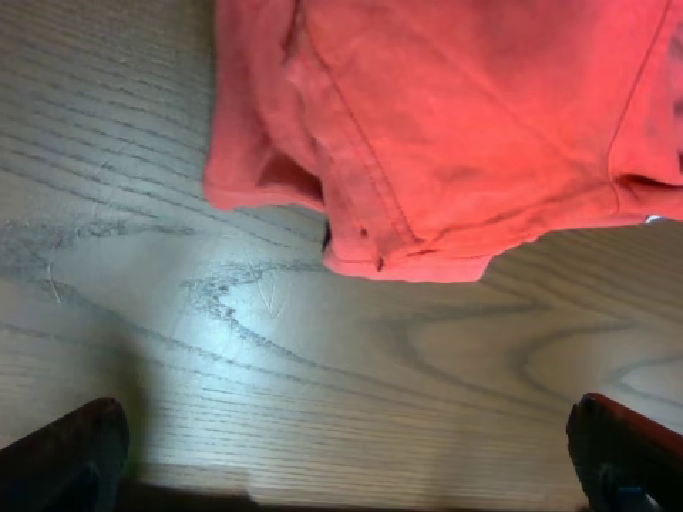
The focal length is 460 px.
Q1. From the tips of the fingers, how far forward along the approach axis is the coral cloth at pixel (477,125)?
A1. 0.126 m

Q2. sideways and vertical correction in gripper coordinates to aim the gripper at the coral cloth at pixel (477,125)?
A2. 0.054 m to the right, 0.037 m up

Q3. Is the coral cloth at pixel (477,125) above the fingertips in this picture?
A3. yes

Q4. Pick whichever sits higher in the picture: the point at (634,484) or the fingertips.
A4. the fingertips

